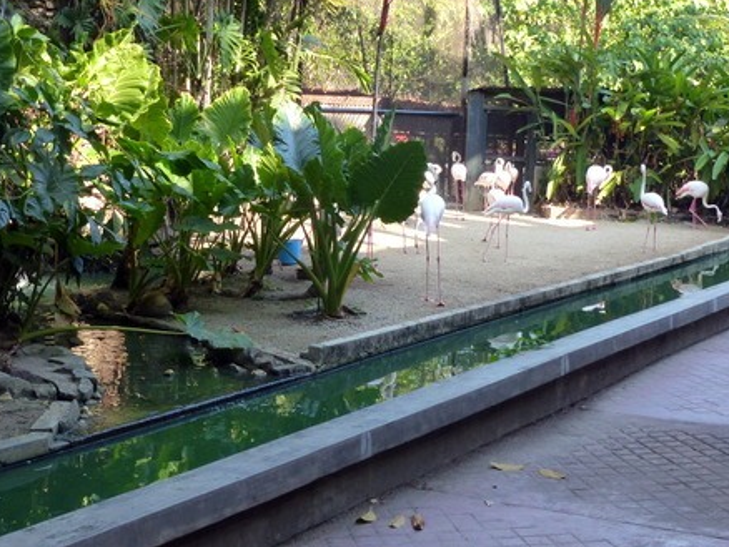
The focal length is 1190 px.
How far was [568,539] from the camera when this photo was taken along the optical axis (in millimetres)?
4994

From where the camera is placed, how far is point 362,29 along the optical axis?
27.5m

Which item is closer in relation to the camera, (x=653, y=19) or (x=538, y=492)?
(x=538, y=492)

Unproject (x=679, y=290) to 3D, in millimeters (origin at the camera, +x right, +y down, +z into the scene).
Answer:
(3662, 192, 13814)

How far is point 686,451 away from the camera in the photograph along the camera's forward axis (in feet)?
20.9

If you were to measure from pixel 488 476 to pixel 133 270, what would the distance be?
4.70 m

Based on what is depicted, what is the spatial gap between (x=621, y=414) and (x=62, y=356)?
370cm

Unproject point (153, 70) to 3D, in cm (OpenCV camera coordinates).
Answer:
(-182, -176, 1023)

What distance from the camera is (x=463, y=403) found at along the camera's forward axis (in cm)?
615

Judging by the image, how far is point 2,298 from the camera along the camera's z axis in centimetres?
805

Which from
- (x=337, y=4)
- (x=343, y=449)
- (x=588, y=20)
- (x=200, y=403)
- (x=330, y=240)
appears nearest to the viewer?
(x=343, y=449)

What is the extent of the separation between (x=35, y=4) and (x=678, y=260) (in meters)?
8.96

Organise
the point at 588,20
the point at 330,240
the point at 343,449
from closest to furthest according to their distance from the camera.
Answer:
the point at 343,449
the point at 330,240
the point at 588,20

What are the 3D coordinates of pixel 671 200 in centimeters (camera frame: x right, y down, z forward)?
(566, -135, 2184)

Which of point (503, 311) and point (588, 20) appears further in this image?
point (588, 20)

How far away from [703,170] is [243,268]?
38.5ft

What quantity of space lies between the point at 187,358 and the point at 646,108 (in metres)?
14.7

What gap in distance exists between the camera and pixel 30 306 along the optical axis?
8130 mm

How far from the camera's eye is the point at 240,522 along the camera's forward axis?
475 cm

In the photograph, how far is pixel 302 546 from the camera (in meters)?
4.97

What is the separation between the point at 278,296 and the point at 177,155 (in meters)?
2.22

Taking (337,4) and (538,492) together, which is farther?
(337,4)

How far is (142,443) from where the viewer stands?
6868 millimetres
